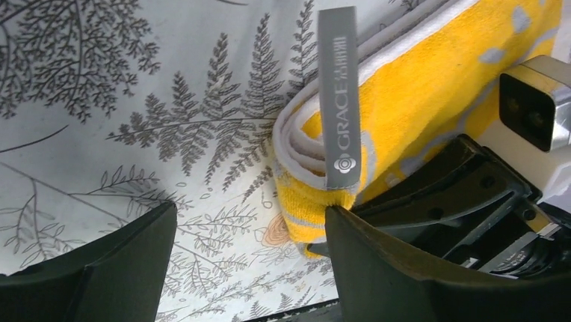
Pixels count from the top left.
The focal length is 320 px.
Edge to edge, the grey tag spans 1.3 cm.
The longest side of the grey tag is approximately 6.6 cm.
